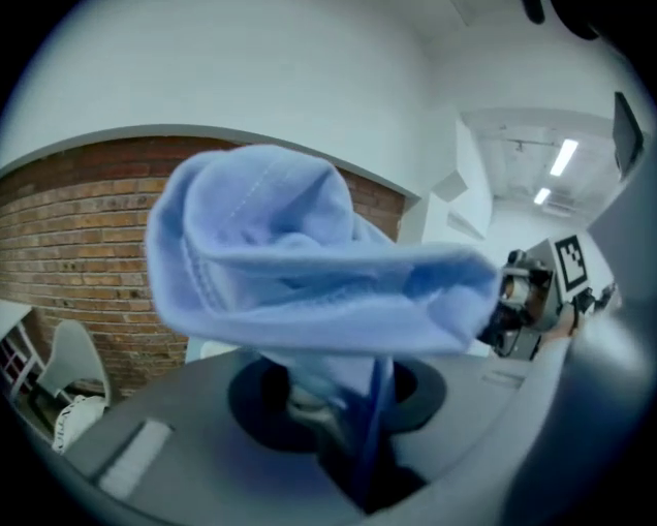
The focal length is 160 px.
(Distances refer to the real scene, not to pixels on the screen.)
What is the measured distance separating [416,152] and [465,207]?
1356mm

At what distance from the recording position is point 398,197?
0.98m

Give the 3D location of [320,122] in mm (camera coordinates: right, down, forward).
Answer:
(-29, -506, 442)

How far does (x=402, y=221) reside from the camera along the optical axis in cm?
107.5

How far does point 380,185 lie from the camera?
86.4 centimetres

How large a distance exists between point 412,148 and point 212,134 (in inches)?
39.57

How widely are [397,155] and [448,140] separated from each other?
1.480 feet

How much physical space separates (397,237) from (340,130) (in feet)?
2.78

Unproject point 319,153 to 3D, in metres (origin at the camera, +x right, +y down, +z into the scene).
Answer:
(-0.033, -0.406, 0.503)

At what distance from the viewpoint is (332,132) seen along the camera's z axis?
47.7 cm

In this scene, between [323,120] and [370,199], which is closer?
[323,120]

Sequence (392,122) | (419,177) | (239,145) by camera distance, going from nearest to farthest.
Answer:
(239,145)
(392,122)
(419,177)

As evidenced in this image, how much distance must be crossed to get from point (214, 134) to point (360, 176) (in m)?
0.69

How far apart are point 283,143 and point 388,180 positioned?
0.54 m

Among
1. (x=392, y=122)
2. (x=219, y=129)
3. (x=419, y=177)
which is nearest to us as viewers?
(x=219, y=129)

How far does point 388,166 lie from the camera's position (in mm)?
678

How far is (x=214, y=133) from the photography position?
1.083ft

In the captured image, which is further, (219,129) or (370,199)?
(370,199)

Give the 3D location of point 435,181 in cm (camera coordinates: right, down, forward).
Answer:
(69.2, -52.3, 81.5)

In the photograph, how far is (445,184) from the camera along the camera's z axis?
82.4 cm

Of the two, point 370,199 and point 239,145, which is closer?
point 239,145

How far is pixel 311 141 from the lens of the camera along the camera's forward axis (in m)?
0.45

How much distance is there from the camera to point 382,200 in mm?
915
